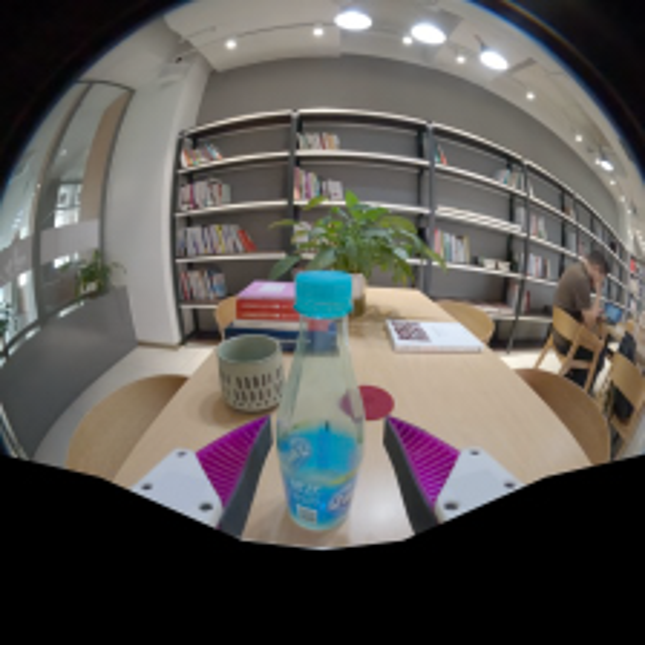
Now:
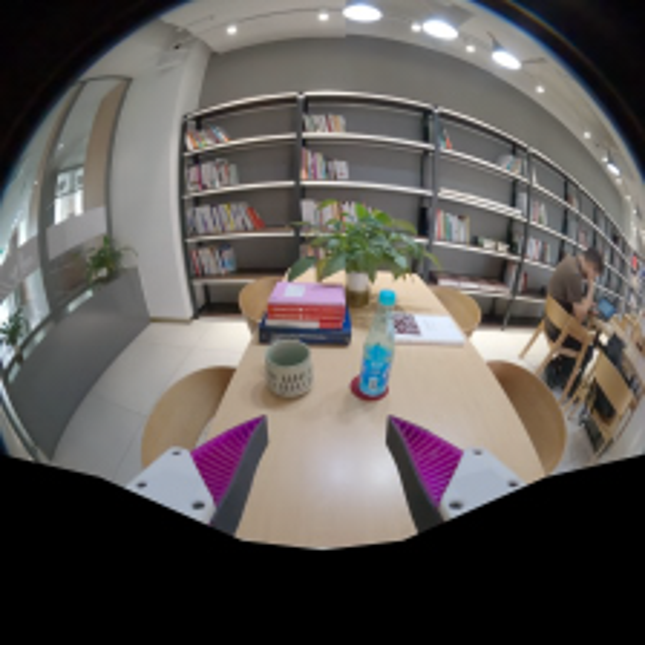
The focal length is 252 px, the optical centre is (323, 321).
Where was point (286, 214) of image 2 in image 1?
[278, 238]
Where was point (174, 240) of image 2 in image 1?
[164, 259]
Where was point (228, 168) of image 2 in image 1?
[221, 187]
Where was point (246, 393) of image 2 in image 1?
[194, 404]
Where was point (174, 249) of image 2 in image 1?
[163, 269]
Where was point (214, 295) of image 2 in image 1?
[203, 321]
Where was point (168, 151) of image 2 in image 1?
[163, 166]
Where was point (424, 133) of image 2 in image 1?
[419, 151]
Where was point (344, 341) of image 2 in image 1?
[333, 346]
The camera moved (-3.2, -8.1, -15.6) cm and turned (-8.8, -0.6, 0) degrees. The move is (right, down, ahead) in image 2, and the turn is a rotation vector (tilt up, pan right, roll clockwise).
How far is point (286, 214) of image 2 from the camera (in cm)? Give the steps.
Same point in image 1: (278, 238)
Lens distortion: too large to triangulate
Estimated depth ≈ 215.0 cm
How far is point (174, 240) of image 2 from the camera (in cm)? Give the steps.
Same point in image 1: (164, 259)
Lens distortion: too large to triangulate
Estimated depth ≈ 189.3 cm
